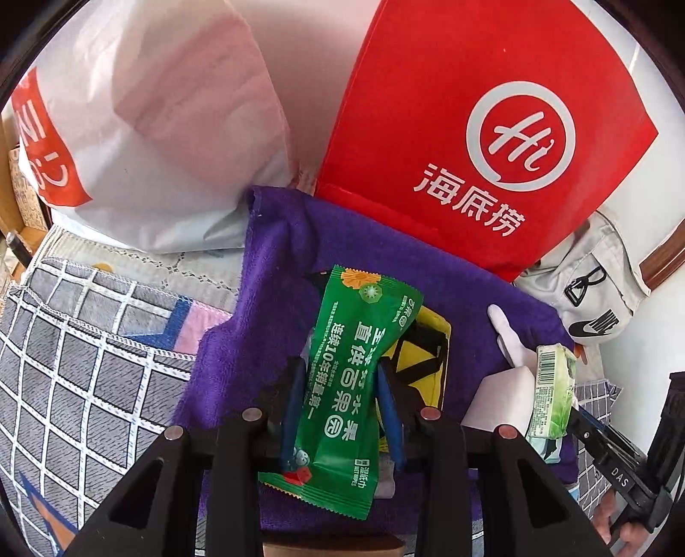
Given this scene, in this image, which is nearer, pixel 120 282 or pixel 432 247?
pixel 120 282

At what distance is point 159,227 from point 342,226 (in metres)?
0.132

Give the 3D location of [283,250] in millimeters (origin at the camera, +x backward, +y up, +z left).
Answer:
(-168, 31, 36)

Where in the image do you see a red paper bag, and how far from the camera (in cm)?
[471,107], 10.9 cm

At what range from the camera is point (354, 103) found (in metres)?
0.127

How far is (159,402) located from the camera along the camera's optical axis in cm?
12.6

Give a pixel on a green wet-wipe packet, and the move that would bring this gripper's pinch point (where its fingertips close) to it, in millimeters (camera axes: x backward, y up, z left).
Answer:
(343, 386), offset (19, -4, -2)

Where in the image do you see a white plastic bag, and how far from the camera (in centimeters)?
[162,129], 7.4 centimeters

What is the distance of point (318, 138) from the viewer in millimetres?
200

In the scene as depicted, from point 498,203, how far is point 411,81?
0.363ft

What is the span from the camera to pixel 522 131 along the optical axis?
0.110m

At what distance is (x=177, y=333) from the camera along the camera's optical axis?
0.150m

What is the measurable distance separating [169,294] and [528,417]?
0.906 feet

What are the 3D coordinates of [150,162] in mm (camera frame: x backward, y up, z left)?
(-84, 61, 85)

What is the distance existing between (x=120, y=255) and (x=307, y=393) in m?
0.181

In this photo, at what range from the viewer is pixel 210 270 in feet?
0.584

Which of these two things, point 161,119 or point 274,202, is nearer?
point 161,119

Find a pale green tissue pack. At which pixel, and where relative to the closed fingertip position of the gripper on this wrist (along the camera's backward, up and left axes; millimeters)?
[552, 394], offset (-7, -37, -160)

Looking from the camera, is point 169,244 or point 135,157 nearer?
point 135,157

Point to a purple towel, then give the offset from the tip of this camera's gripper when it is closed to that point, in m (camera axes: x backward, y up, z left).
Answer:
(273,274), offset (-0.028, 0.049, 0.040)

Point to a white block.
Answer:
[497, 407]

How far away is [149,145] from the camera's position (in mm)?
75

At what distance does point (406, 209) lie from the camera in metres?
0.191
